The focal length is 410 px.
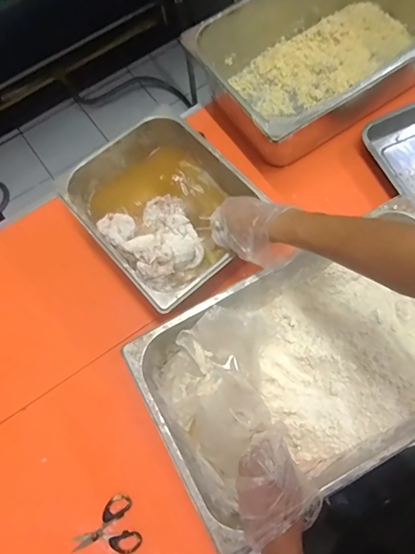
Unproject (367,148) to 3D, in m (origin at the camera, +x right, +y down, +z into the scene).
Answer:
(0.338, -0.268, 0.862)

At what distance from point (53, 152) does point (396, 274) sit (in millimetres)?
2104

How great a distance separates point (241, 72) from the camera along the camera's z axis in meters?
1.034

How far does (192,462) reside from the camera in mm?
593

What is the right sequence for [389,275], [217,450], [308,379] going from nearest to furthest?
[389,275]
[217,450]
[308,379]

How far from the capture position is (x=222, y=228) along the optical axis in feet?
2.135

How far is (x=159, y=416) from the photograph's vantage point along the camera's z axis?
0.591 metres

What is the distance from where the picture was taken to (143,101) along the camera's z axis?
2.227 meters

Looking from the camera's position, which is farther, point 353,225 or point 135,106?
point 135,106

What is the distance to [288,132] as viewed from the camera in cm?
75.8

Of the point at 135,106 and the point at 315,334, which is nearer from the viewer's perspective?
the point at 315,334

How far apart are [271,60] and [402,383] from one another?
80.8cm

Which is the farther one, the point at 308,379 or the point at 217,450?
the point at 308,379

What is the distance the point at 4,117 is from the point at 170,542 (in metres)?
2.218

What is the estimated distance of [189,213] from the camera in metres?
0.797

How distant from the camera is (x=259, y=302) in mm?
738

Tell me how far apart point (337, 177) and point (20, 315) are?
0.707m

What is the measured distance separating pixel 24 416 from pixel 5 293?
0.250m

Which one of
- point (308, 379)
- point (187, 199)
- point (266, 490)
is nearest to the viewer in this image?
point (266, 490)

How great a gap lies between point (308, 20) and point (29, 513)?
1.236m

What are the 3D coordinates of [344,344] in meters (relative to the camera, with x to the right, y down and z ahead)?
(0.241, 0.118, 0.698)

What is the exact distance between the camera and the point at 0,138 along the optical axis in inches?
88.08

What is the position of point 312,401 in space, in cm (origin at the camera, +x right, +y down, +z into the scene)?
(18.5, 21.9, 69.8)
